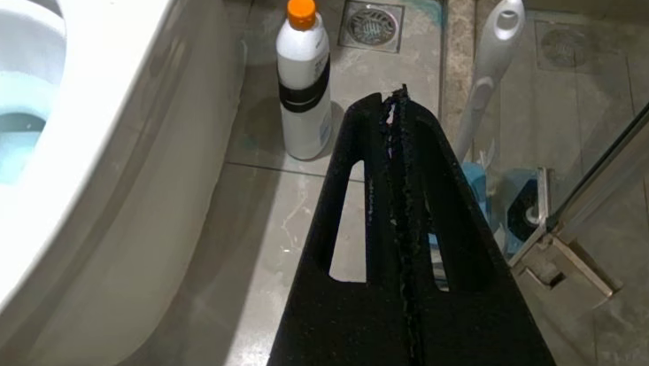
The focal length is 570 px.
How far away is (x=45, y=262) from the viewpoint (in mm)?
349

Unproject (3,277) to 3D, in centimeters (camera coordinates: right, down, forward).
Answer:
(-18.4, 5.4, 33.5)

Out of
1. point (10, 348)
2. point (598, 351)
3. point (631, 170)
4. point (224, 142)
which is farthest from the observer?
point (224, 142)

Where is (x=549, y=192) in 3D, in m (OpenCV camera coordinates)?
(0.165, 0.006, 0.420)

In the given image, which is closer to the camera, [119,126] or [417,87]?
[119,126]

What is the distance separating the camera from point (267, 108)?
0.877 m

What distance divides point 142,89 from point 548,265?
1.062ft

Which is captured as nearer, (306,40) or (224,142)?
(306,40)

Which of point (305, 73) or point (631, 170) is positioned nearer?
point (631, 170)

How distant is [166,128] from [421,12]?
0.559 meters

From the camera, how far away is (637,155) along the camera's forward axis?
0.962 feet

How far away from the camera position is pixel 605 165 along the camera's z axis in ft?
1.055

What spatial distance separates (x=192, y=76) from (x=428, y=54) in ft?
1.370

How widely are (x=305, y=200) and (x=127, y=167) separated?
15.25 inches

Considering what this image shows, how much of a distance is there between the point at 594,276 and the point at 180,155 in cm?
45.8

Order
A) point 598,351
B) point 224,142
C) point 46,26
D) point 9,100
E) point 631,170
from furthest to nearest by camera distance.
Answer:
point 224,142 → point 598,351 → point 9,100 → point 46,26 → point 631,170

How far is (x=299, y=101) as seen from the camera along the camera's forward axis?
701 millimetres

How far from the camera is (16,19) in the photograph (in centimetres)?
51.6

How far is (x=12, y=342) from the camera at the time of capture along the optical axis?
14.31 inches

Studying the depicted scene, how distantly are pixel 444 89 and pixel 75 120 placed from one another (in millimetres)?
587

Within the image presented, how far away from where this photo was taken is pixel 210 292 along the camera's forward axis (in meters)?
0.751

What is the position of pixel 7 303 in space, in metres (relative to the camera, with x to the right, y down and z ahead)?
(-0.178, 0.067, 0.330)

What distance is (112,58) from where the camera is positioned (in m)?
0.405
